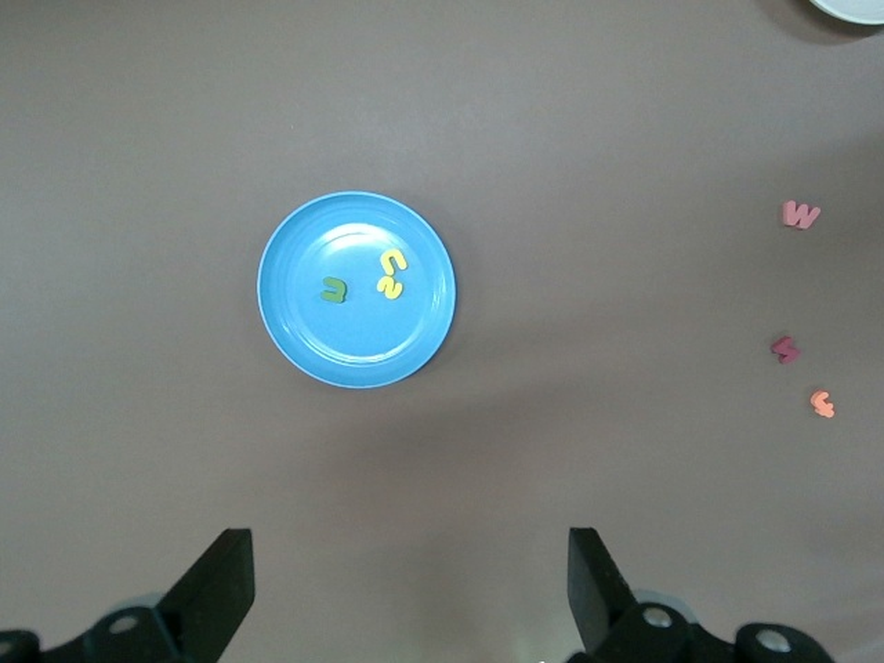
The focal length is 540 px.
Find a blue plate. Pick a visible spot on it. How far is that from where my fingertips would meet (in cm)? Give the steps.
Where the fingertips would meet: pixel (412, 539), depth ≈ 16.4 cm
Blue plate: pixel (297, 332), depth ≈ 55.2 cm
Forward = object depth − fingertip depth = 55.2 − 16.4 = 38.8 cm
Right of the fingertips ≈ -14.3 cm
Down from the fingertips ≈ -6.8 cm
Distance = √(forward² + right² + down²) = √(38.8² + (-14.3)² + (-6.8)²) = 41.9 cm
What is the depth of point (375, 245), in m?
0.541
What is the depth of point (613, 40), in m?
0.514
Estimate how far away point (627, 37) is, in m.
0.514
